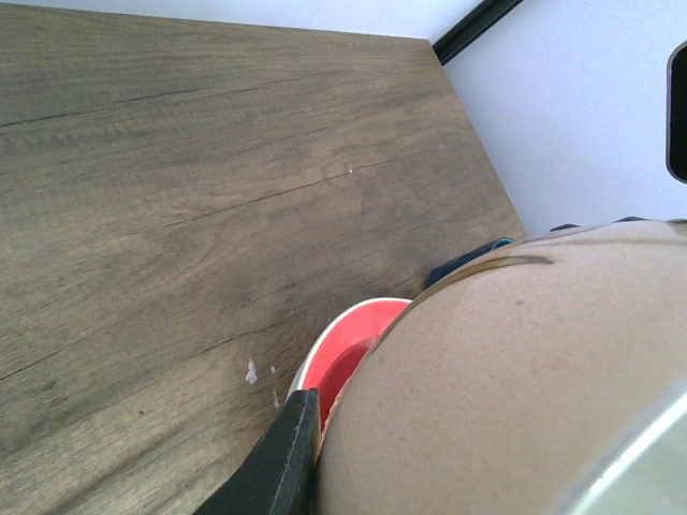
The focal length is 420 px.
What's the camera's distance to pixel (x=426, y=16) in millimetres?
Along the camera's viewing axis, pixel (x=426, y=16) is 570 millimetres out.
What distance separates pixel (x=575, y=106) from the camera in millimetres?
The z-distance from the camera to pixel (x=575, y=106) is 589 millimetres.
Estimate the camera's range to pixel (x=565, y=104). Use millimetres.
The distance between the camera and pixel (x=565, y=104) comes out to 597 millimetres.
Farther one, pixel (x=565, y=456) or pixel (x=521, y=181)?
In terms of distance to the camera, between pixel (x=565, y=456) and pixel (x=521, y=181) the larger belongs to pixel (x=521, y=181).
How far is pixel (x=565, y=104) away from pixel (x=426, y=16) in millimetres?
The distance from pixel (x=565, y=104) to pixel (x=426, y=16) is 233 millimetres.
